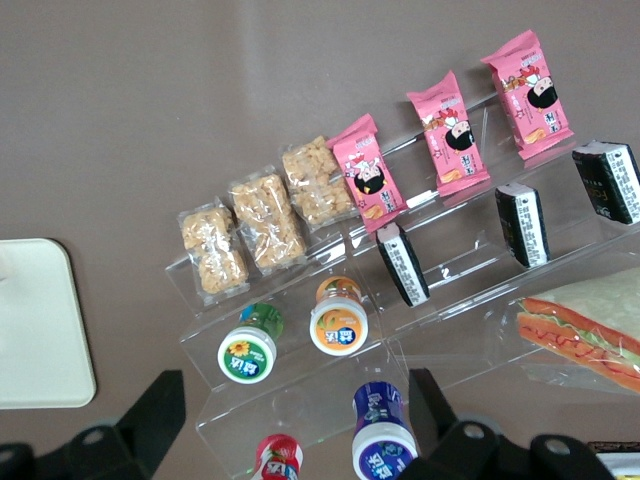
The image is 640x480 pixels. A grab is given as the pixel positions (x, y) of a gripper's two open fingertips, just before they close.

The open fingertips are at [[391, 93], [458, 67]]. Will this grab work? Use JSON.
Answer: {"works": false, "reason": "off_balance"}

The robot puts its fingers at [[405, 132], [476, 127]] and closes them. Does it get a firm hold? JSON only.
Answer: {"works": true}

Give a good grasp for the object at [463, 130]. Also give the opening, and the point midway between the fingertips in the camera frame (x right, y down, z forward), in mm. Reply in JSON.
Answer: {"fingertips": [[411, 166], [480, 126]], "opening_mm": 90, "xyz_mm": [140, -109, 446]}

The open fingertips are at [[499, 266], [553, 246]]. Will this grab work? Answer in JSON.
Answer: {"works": true}

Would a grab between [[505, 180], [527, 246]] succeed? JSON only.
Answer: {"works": false, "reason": "finger_hits_object"}

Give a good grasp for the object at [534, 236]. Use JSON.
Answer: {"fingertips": [[489, 231], [547, 216]]}

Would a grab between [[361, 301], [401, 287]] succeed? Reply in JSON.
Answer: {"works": false, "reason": "finger_hits_object"}

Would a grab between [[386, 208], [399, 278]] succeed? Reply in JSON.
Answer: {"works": false, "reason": "finger_hits_object"}

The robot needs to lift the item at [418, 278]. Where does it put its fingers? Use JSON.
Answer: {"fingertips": [[378, 272], [424, 251]]}

